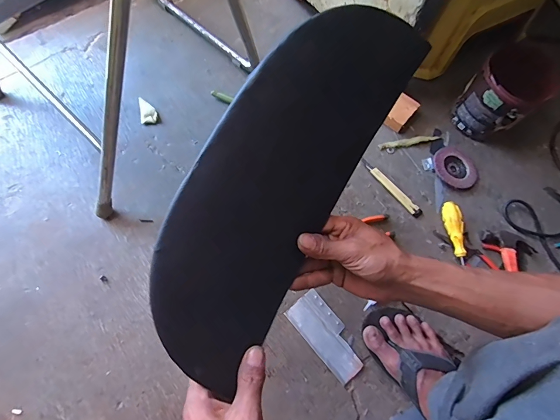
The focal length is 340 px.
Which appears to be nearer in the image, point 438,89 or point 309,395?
point 309,395

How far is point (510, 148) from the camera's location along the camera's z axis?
0.775 m

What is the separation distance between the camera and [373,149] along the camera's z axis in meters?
0.741

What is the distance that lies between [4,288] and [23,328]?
0.281ft

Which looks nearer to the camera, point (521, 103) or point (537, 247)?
point (521, 103)

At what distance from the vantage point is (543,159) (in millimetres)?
760

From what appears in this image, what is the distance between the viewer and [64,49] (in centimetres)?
79.4

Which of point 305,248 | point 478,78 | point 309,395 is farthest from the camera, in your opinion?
point 478,78

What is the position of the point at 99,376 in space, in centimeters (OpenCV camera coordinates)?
(-30.1, 27.5, 57.7)

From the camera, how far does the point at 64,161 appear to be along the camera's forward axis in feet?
2.310

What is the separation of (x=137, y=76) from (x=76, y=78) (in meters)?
0.141

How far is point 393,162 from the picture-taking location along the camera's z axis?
0.738 meters

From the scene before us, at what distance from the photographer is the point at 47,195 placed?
67.7cm

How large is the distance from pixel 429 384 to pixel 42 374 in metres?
0.623

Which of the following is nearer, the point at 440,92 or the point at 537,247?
the point at 537,247

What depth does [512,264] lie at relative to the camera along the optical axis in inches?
26.16

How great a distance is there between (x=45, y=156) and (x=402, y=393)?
0.827 metres

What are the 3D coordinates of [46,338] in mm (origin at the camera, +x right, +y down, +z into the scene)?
(-402, 220, 591)

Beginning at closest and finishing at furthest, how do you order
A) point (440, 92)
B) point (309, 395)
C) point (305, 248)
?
point (305, 248), point (309, 395), point (440, 92)

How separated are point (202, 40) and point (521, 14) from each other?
2.404 ft

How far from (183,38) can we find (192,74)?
0.365 ft

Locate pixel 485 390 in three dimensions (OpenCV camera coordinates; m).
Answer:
(0.194, 0.169, 0.335)

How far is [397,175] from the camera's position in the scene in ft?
2.387
